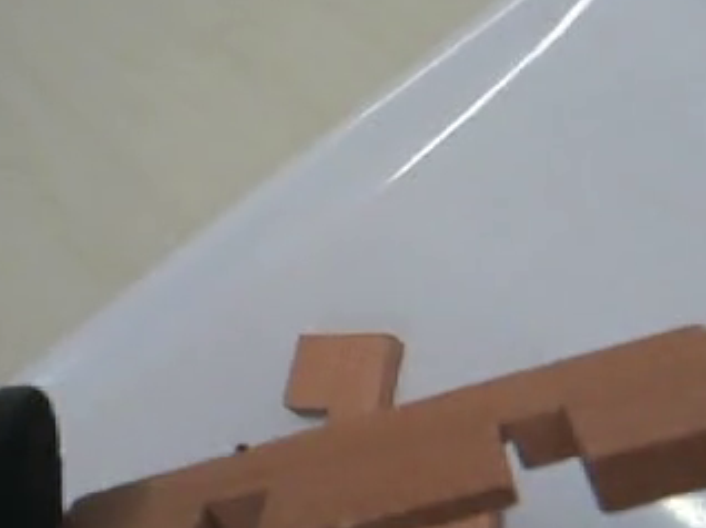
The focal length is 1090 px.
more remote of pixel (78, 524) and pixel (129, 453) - pixel (129, 453)
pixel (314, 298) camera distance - 0.271 meters
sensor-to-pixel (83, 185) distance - 0.329 meters
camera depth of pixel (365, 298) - 0.264 meters
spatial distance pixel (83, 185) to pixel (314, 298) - 0.098 meters
